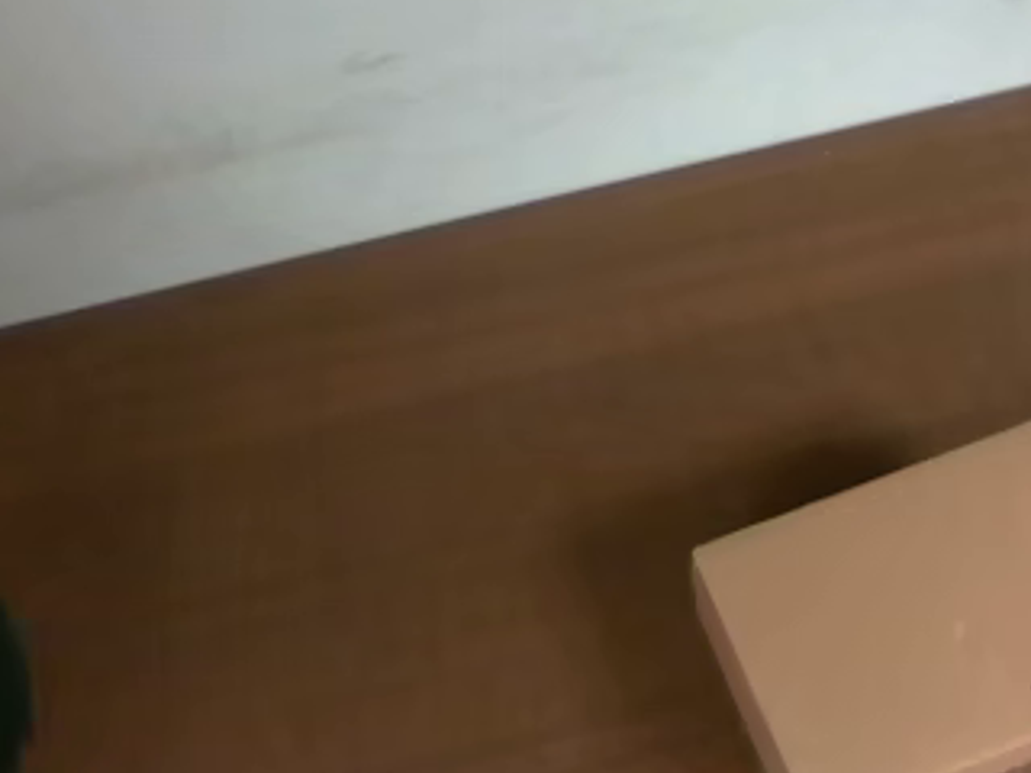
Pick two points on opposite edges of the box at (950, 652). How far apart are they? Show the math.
Real size ~ 13.9 cm
Endpoints: (882, 481), (998, 771)
Size in the image = sqrt((998 - 882)**2 + (771 - 481)**2) = 312 px
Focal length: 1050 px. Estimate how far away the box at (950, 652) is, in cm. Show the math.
Depth = focal length * real size / size in the image = 1050 * 13.9 / 312 = 46.8 cm
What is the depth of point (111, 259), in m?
0.791
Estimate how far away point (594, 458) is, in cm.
68.5
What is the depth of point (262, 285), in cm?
81.1
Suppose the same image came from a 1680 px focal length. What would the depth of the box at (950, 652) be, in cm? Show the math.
Depth = focal length * real size / size in the image = 1680 * 13.9 / 312 = 74.8 cm
